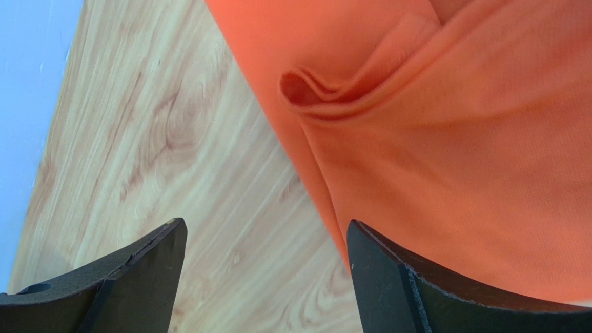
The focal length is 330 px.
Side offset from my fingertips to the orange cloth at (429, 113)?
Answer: Maybe 8 cm to the right.
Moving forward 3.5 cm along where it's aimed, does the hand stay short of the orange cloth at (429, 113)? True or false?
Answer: True.
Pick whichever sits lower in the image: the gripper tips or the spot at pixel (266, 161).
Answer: In the image, the gripper tips appear lower than the spot at pixel (266, 161).
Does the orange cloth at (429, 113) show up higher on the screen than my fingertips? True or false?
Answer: True.
